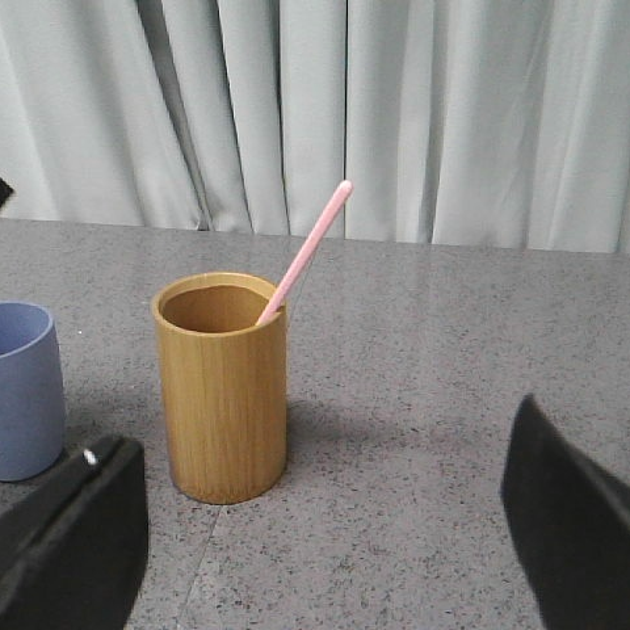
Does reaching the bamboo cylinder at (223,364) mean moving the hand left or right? left
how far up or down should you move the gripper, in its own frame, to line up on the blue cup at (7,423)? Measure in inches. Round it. 6 in down
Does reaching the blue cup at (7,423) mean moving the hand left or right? left
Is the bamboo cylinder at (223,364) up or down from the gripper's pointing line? down
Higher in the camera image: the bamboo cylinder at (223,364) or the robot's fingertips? the bamboo cylinder at (223,364)
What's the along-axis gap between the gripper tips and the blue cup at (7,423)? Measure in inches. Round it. 10 in
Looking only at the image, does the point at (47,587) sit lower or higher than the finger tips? lower
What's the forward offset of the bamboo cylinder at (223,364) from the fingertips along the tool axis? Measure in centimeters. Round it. 24 cm
